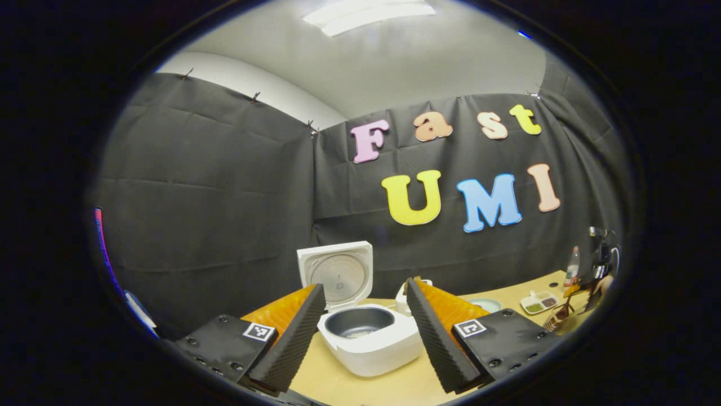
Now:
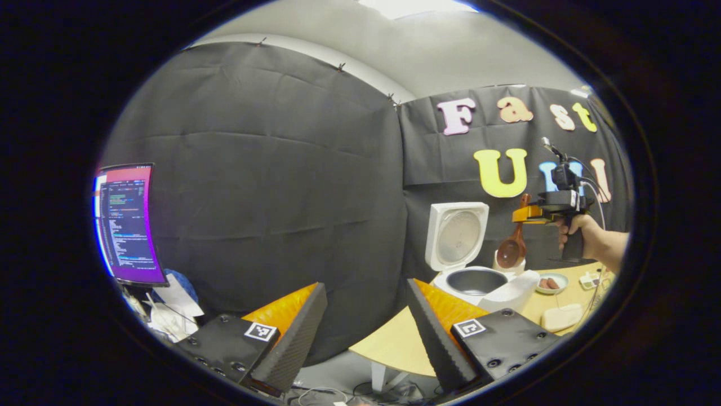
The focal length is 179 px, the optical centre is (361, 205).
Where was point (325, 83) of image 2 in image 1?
[234, 118]
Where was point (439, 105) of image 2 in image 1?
[353, 130]
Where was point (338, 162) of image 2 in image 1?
[237, 201]
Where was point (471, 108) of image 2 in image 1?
[384, 130]
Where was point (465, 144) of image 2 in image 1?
[375, 171]
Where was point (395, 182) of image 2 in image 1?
[305, 217]
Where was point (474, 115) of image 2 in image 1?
[386, 138]
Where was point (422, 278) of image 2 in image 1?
hidden
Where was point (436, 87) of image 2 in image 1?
[368, 110]
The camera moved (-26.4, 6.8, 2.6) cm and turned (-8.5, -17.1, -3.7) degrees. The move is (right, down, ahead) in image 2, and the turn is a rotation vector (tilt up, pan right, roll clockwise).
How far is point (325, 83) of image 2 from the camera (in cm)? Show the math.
Same point in image 1: (234, 118)
Lens distortion: too large to triangulate
Depth ≈ 80.9 cm
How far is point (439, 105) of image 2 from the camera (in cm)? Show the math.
Same point in image 1: (353, 130)
Lens distortion: too large to triangulate
Depth ≈ 110.7 cm
